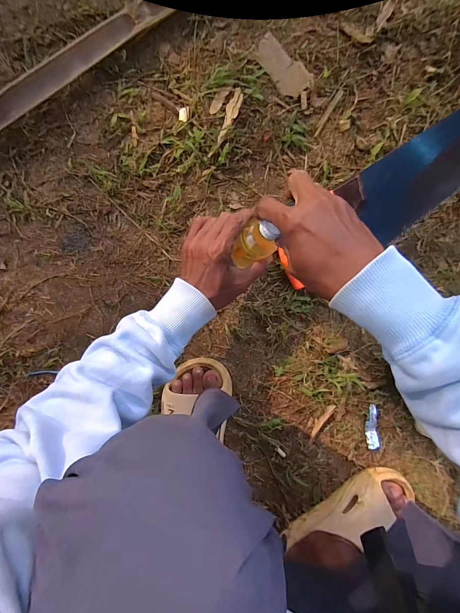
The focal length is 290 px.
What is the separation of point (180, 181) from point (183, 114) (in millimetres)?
98

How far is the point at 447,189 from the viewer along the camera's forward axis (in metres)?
0.389

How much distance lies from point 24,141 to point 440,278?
70.6cm

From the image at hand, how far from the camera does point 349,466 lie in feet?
1.747

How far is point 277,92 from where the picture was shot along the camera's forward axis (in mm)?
454

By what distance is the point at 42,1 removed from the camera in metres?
0.422

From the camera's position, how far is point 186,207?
48.2 centimetres

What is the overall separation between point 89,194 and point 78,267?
0.118 meters

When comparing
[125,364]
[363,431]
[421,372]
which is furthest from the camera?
[363,431]

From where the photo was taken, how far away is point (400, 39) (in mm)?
456

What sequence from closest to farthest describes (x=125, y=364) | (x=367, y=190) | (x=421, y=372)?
(x=421, y=372)
(x=125, y=364)
(x=367, y=190)

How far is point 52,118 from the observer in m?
0.449

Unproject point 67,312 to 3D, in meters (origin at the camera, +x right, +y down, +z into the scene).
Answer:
(-0.272, 0.010, 0.491)

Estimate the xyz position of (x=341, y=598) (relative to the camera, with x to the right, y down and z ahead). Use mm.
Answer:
(124, 327, 329)

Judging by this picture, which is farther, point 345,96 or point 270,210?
point 345,96

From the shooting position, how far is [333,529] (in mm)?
486

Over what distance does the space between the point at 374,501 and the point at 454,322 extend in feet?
1.413

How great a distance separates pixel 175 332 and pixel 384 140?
17.25 inches

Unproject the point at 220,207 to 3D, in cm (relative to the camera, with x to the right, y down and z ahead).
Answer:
(-1.6, -16.1, 48.0)

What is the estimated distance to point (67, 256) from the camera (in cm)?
47.7

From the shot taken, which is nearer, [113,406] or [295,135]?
[113,406]

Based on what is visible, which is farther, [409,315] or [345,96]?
[345,96]

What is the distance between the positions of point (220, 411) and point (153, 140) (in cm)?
42.1
